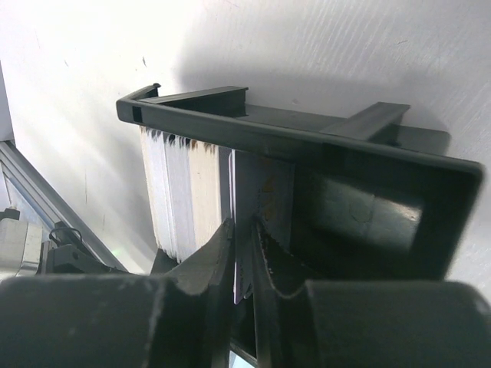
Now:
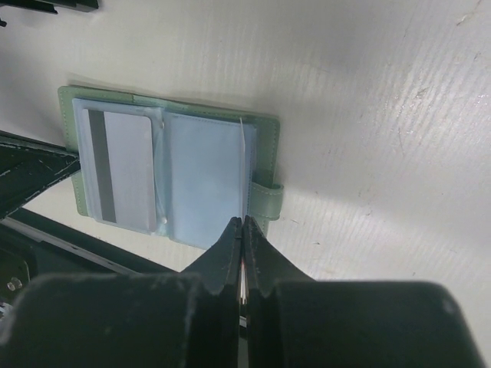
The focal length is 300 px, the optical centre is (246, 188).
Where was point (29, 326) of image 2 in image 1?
on the gripper
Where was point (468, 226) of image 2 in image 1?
out of view
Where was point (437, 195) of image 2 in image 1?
out of view
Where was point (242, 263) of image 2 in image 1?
on the gripper
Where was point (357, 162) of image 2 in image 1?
out of view
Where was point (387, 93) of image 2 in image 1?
out of view
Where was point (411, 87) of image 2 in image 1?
out of view
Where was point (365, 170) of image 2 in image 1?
out of view
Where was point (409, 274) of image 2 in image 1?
out of view
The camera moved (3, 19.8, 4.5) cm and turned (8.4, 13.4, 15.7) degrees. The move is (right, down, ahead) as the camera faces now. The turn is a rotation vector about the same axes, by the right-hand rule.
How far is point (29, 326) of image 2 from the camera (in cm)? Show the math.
Match in image 1: it moves with the camera, so can't triangulate
Depth ~ 3.0 cm
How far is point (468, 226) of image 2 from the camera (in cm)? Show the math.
Match in image 1: out of view, so can't triangulate
Depth ~ 16.3 cm
